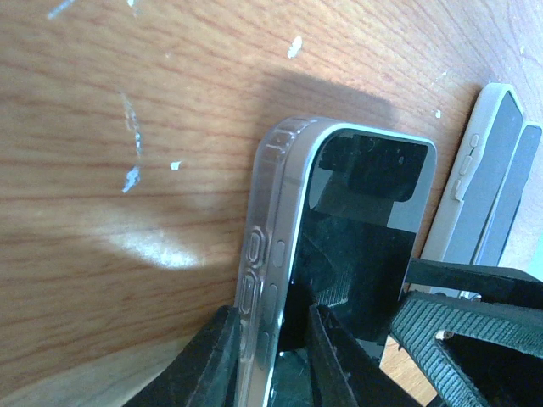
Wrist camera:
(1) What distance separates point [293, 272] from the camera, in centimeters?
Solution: Close to 8.6 cm.
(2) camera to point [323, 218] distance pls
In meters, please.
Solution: I'd estimate 0.087 m.
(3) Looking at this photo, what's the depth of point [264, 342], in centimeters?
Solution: I'd say 9.0 cm.
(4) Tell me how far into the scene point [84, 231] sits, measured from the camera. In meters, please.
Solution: Estimated at 0.064 m.
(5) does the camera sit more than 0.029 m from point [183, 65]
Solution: Yep.
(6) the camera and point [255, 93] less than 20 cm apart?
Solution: Yep.
